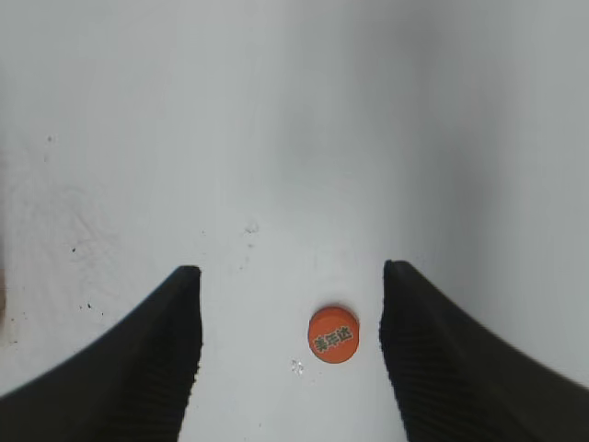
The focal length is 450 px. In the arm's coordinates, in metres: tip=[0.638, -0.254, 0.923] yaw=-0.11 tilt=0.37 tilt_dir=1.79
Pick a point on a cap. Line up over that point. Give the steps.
Cap: pixel (332, 336)
Where the gripper would land: (317, 228)
Offset right in the picture ≈ 0.010 m
Offset up in the picture ≈ -0.060 m
Picture right, in the arm's axes = (cos(yaw), sin(yaw)) = (cos(-0.11), sin(-0.11)) = (0.994, -0.110)
Picture up, in the arm's axes = (-sin(yaw), cos(yaw)) = (0.110, 0.994)
Move = offset right * picture right + offset up * picture up = 0.010 * (0.994, -0.110) + (-0.060) * (0.110, 0.994) = (0.003, -0.061) m
Target = tip + move = (0.638, -0.254) + (0.003, -0.061) = (0.641, -0.315) m
Length of the move = sqrt(0.003^2 + (-0.061)^2) = 0.061 m
Lined up before moving (within 0.02 m)? 0.061 >= 0.02, so no
